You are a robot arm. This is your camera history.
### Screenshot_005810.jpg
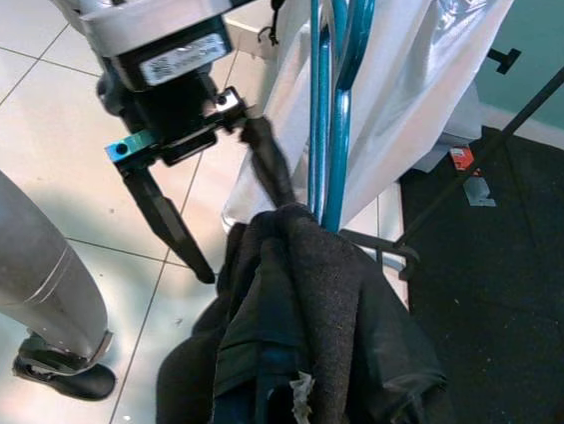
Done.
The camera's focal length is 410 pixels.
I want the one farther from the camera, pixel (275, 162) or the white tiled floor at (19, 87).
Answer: The white tiled floor at (19, 87)
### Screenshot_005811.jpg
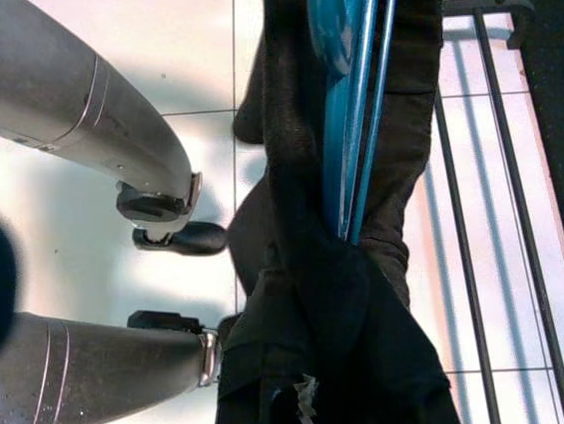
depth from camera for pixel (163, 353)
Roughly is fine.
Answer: 0.38 meters
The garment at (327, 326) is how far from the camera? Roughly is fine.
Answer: 0.06 meters
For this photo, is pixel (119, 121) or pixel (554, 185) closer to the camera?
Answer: Pixel (119, 121)
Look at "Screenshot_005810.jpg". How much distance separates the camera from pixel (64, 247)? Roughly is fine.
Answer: 0.38 meters
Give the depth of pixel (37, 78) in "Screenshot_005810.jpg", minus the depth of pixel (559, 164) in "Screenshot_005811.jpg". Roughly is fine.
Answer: 0.38 meters
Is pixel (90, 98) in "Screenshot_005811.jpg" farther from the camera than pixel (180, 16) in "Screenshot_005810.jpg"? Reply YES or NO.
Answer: YES
